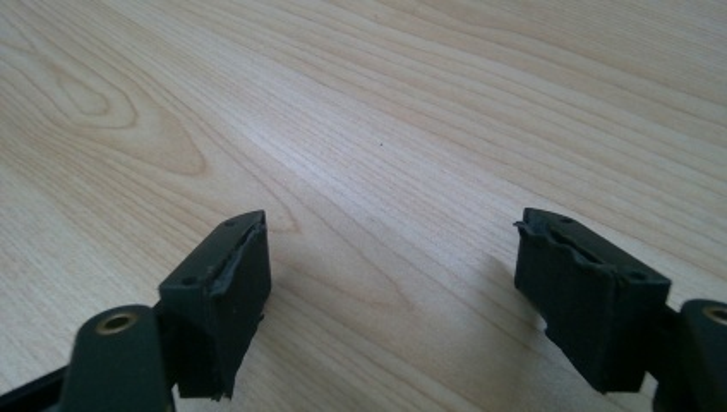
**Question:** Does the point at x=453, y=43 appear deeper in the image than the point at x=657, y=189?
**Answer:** yep

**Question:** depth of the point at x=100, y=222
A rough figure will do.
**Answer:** 12 centimeters

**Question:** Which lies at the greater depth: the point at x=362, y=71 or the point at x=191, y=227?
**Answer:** the point at x=362, y=71

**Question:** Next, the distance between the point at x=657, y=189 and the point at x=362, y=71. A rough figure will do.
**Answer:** 11 centimeters

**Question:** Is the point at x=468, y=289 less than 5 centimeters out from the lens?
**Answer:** nope

